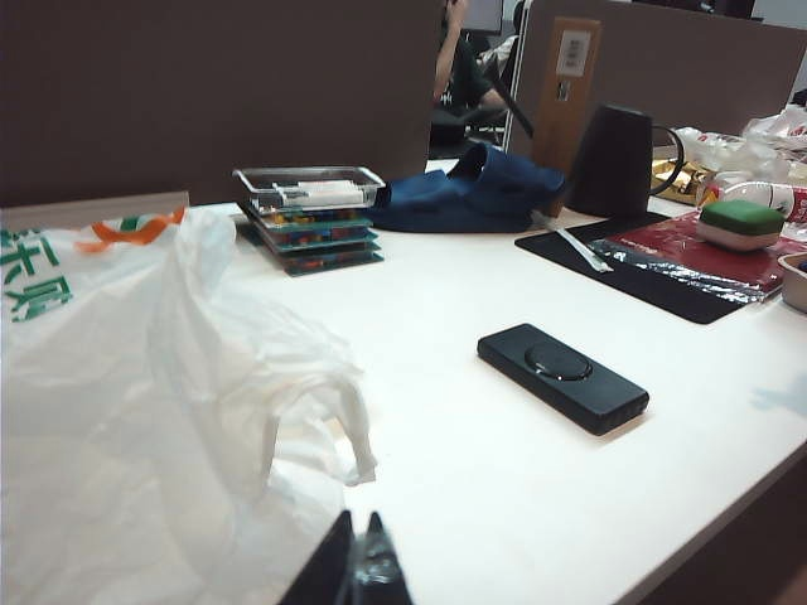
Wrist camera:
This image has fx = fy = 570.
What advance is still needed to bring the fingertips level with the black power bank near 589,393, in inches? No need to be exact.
12 in
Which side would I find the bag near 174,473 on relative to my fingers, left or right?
Left
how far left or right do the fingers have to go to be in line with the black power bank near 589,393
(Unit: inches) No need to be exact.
Right: 6 in
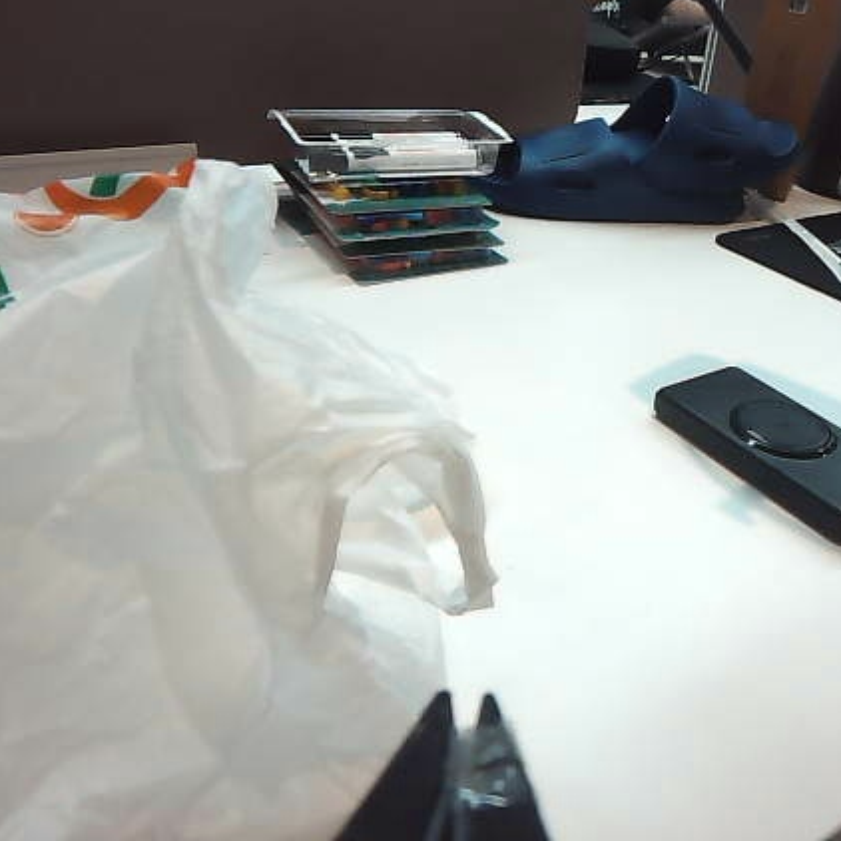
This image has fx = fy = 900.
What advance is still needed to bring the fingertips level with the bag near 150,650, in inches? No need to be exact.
5 in
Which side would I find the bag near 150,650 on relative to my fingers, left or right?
Left
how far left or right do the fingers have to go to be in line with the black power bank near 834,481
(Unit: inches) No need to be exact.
Right: 6 in
